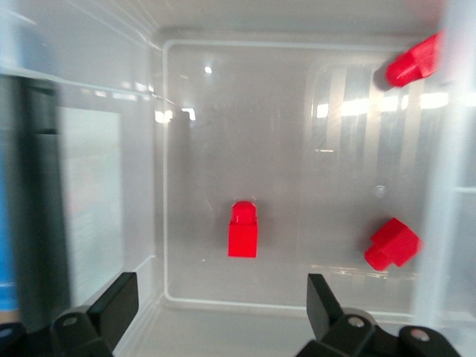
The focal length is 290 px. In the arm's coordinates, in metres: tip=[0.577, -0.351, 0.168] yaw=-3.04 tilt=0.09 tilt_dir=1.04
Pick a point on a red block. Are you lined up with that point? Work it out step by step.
Red block: at (244, 228)
Going straight down, the gripper lands at: (237, 221)
Gap right in the picture ~ 0.007 m
Gap up in the picture ~ -0.006 m
Picture right, in the arm's axes = (cos(yaw), sin(yaw)) = (cos(-3.04), sin(-3.04)) = (-0.995, -0.101)
Picture up, in the arm's axes = (-sin(yaw), cos(yaw)) = (0.101, -0.995)
Move = gap right * picture right + gap up * picture up = 0.007 * (-0.995, -0.101) + (-0.006) * (0.101, -0.995) = (-0.008, 0.005) m
Goal = tip + move = (0.577, -0.351) + (-0.008, 0.005) = (0.569, -0.346) m
Length of the move = sqrt((-0.008)**2 + 0.005**2) = 0.009 m
Lined up (within 0.02 m)? 0.009 < 0.02, so yes
